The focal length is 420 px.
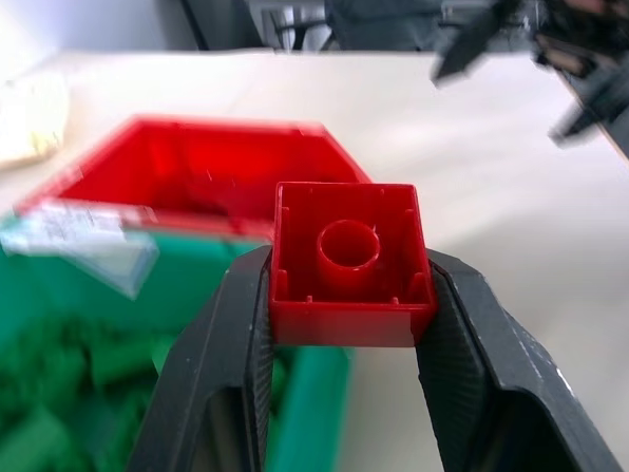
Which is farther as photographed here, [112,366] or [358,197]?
[112,366]

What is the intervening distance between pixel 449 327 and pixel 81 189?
10.05 inches

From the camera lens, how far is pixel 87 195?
26.3 centimetres

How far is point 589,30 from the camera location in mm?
222

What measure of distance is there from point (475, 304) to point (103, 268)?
0.603ft

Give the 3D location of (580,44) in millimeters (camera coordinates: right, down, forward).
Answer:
(146, -105, 226)

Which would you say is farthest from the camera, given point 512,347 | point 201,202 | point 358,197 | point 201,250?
point 201,202

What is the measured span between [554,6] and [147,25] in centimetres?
84.1

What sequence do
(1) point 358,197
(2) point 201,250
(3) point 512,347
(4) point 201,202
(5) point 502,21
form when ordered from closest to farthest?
(3) point 512,347, (1) point 358,197, (2) point 201,250, (5) point 502,21, (4) point 201,202

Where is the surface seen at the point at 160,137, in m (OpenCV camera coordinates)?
(-0.115, -0.074, 0.311)

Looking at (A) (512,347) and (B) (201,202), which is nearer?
(A) (512,347)

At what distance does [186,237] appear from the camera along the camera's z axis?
7.46 inches

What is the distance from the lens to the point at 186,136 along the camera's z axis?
1.000ft

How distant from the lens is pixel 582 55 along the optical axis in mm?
230

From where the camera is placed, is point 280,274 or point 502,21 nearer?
point 280,274

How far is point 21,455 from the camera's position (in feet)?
0.552

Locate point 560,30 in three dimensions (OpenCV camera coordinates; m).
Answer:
(0.136, -0.114, 0.228)

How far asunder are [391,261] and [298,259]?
0.021m

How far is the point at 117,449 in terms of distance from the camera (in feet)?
0.555

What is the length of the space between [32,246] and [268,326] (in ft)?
0.567

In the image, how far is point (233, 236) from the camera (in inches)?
7.32

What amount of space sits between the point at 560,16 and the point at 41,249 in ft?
0.969

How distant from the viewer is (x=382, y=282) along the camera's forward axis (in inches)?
3.68
